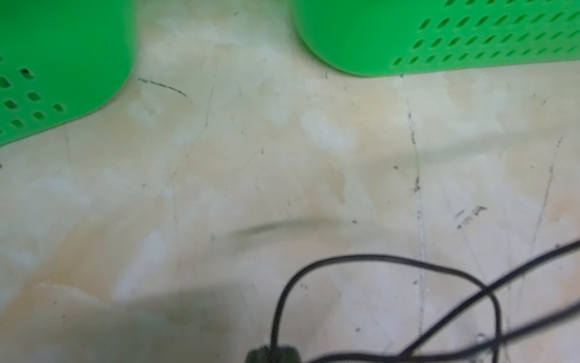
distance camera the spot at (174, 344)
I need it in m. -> The spot at (174, 344) sits about 0.124 meters away.
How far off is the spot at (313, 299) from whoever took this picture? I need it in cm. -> Roughly 13.4 centimeters from the viewpoint.
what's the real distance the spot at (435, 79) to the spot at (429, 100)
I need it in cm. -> Close to 1.2 centimeters.
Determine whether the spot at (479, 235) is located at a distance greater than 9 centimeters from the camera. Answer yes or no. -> yes
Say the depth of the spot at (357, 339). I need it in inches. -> The spot at (357, 339) sits about 5.2 inches away.
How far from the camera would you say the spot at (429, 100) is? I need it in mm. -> About 173 millimeters from the camera.
